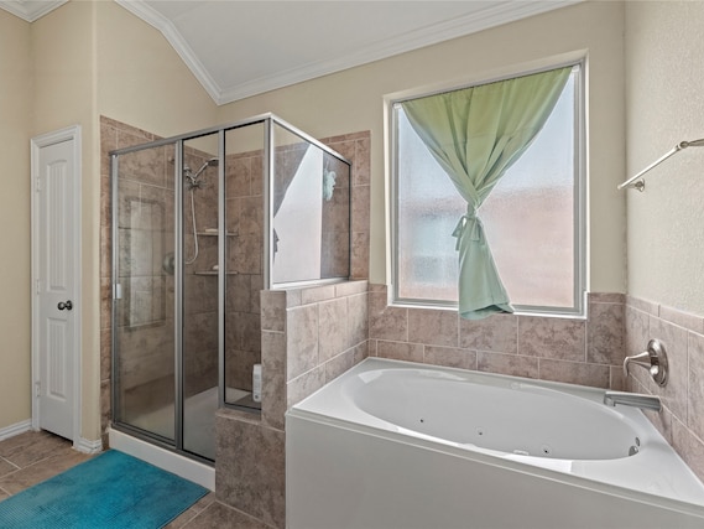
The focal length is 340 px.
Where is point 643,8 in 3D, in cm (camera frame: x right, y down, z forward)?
(128, -112, 142)

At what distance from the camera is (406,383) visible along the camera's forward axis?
1.96m

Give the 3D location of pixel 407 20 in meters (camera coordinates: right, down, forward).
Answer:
(0.35, -1.50, 2.06)

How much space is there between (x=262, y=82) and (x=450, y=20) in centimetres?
147

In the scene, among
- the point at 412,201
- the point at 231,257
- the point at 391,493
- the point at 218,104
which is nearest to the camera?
the point at 391,493

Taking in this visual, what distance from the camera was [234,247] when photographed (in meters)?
1.83

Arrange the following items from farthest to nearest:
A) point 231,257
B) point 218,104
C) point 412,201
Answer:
point 218,104
point 412,201
point 231,257

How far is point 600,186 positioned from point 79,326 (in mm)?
3185

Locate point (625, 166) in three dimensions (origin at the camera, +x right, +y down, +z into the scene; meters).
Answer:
(1.38, -0.49, 1.65)

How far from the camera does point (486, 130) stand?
6.46ft

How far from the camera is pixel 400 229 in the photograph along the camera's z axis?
7.51ft

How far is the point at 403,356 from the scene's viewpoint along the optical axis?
7.18ft

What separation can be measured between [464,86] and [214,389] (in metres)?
2.33

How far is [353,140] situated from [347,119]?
0.56ft

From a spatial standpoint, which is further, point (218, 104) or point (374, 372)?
point (218, 104)

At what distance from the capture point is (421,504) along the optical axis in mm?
1191

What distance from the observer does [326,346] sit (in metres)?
1.82

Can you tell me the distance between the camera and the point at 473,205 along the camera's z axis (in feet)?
6.51

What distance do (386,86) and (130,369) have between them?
2.52 metres

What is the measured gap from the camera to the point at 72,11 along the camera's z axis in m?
2.25

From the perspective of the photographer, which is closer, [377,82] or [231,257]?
[231,257]

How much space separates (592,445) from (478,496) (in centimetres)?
80

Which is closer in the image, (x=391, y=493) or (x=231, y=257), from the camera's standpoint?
(x=391, y=493)
